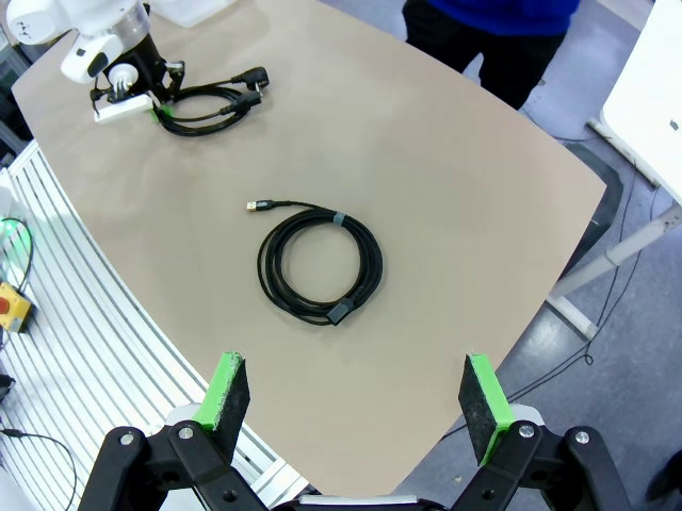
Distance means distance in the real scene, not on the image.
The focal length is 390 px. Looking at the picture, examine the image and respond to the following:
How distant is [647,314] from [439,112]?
4.724 ft

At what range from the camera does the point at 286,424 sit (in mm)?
416

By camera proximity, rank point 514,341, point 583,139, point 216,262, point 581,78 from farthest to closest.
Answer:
point 581,78 > point 583,139 > point 216,262 > point 514,341

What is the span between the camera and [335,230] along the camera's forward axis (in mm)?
488

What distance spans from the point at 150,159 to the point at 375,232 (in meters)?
0.367

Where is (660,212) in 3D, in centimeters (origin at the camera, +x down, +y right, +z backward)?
(-26.6, 157.0, -143.2)

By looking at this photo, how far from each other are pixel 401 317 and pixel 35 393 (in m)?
0.722

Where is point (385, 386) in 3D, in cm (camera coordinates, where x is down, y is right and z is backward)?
(13.9, 4.8, -42.7)

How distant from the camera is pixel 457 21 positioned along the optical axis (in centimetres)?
68.7

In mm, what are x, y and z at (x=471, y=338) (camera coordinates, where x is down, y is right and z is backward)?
(87, 154, -441)

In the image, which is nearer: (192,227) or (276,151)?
(192,227)

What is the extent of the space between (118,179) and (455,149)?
0.517 metres

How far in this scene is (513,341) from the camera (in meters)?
0.437

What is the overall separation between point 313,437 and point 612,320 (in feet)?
4.659

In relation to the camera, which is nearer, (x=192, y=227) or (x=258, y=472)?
(x=192, y=227)

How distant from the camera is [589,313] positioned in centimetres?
129.8

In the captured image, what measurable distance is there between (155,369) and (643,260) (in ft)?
6.029

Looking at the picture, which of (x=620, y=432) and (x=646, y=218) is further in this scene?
(x=646, y=218)

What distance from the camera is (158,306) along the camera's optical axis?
0.463 m

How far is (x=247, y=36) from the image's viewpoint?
0.616 metres

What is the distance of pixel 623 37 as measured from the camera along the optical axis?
184.9 centimetres

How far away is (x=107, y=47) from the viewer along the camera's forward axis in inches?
13.74

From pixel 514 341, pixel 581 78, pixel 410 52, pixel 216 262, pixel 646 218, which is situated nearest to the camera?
pixel 514 341
